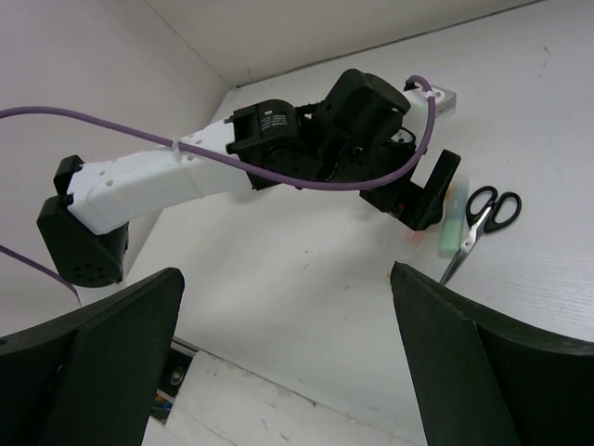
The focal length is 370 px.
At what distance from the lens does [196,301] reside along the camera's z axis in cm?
71.3

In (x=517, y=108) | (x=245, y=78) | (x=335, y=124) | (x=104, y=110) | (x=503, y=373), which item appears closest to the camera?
(x=503, y=373)

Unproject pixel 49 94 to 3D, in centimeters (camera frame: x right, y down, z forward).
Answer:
(-54.6, -28.7, 79.4)

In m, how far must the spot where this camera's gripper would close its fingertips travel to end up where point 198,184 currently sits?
0.24

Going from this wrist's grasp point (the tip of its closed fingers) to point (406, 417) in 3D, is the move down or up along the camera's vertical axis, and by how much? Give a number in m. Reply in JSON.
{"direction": "down", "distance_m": 0.196}

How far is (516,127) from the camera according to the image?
0.51m

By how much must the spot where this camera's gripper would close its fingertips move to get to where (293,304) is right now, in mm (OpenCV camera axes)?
(-3, 104, 426)

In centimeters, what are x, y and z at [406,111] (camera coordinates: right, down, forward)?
(10.2, -10.7, 34.4)

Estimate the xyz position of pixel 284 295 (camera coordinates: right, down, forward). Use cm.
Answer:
(-2.3, 11.2, 59.5)

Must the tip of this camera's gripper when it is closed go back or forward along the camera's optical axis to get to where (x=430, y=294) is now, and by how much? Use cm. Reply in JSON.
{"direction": "back", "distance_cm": 4.3}

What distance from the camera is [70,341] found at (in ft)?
0.26

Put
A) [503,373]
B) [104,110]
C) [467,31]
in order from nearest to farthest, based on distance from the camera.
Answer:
1. [503,373]
2. [467,31]
3. [104,110]

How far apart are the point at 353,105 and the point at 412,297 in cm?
25.6

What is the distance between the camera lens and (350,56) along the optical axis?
32.92 inches

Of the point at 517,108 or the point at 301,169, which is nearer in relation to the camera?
the point at 301,169

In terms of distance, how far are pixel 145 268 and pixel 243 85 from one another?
2.061ft

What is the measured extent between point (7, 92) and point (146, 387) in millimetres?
889

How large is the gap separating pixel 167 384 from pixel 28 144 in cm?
58.0

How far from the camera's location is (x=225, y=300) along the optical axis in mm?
668

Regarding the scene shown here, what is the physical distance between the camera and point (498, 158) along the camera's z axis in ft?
1.64

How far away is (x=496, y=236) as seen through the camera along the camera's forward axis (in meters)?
0.45

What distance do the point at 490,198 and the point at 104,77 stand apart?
88.6 centimetres

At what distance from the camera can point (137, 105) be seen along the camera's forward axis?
3.098ft

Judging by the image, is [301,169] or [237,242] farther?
[237,242]

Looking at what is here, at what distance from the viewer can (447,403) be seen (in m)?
0.09

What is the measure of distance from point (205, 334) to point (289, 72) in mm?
702
